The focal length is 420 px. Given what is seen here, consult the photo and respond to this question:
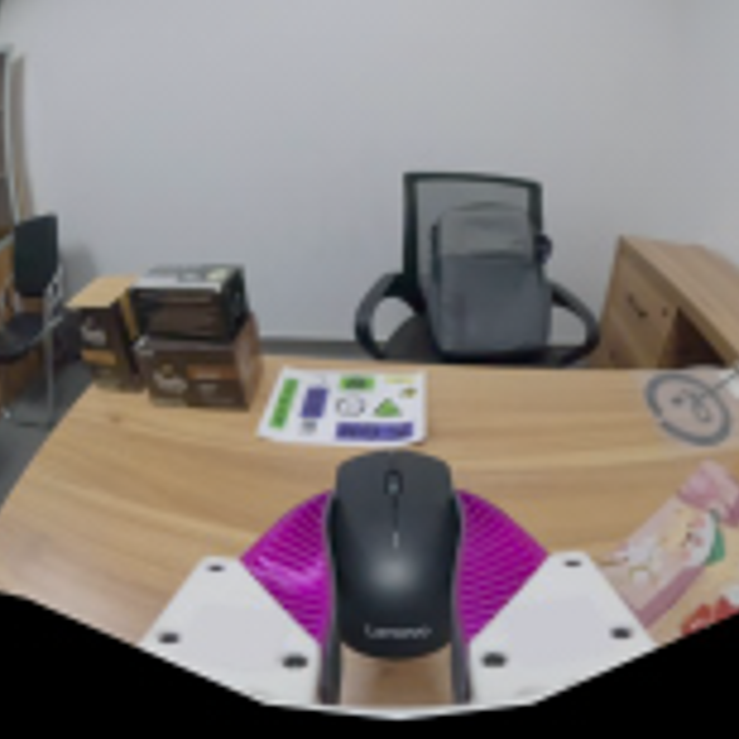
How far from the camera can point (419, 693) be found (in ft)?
0.815

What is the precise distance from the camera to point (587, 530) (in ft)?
1.178

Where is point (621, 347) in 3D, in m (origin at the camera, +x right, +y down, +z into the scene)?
(0.787, -0.057, 1.150)

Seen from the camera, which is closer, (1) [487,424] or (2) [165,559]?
(2) [165,559]

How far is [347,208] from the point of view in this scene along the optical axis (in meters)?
1.515

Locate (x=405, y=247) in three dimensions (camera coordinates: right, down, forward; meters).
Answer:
(0.101, -0.350, 1.167)

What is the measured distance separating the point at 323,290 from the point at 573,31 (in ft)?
4.777

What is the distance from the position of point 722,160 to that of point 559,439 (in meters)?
1.416

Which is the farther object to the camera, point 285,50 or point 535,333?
point 285,50

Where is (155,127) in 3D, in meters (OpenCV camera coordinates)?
(-0.913, -0.975, 1.356)

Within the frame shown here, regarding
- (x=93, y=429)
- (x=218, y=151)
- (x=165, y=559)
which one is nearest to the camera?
(x=165, y=559)

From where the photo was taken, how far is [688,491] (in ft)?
1.203

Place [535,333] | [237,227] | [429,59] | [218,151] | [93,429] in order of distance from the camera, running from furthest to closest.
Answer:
[237,227], [218,151], [429,59], [535,333], [93,429]

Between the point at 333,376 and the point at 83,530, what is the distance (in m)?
0.391

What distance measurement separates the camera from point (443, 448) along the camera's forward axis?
469 millimetres

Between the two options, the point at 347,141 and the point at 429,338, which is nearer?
the point at 429,338

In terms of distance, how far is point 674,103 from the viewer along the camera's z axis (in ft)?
3.419

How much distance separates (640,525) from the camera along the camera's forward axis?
35.1 cm

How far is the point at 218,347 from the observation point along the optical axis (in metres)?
0.473

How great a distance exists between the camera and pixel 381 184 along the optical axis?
4.746 ft

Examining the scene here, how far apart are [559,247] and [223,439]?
4.847ft

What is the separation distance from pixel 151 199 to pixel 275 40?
85.7 cm

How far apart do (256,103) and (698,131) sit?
1.740 metres
